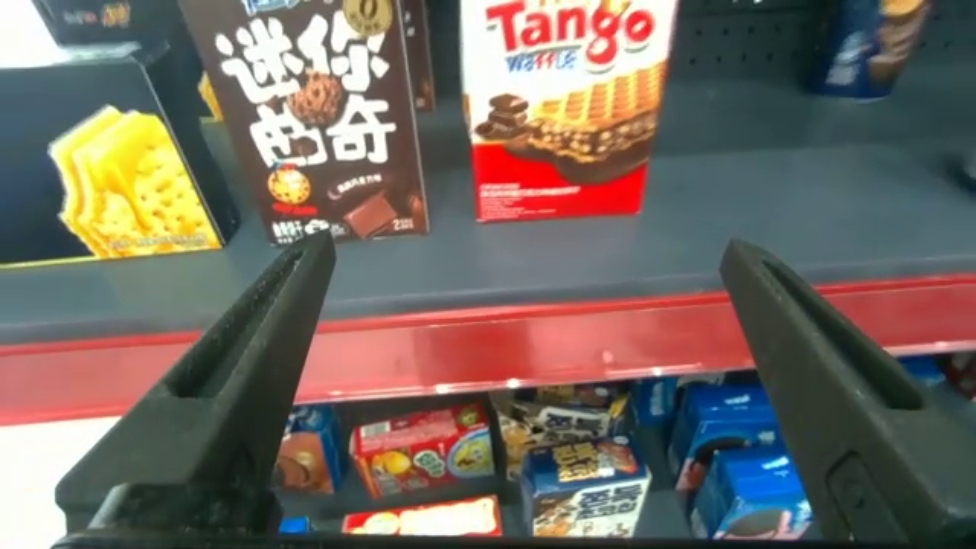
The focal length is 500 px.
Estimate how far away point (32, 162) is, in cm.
24.3
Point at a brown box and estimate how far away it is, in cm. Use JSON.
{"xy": [313, 113], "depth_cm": 23.7}
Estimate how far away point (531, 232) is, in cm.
28.8
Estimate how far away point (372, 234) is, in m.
0.285
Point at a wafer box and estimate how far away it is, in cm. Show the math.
Pixel: (565, 99)
Opposite edges: (465, 111), (661, 111)
Size in the image = 661 - 465 = 196 px
Real size ≈ 10.1 cm
Depth = focal length * real size / size in the image = 500 * 10.1 / 196 = 25.8 cm
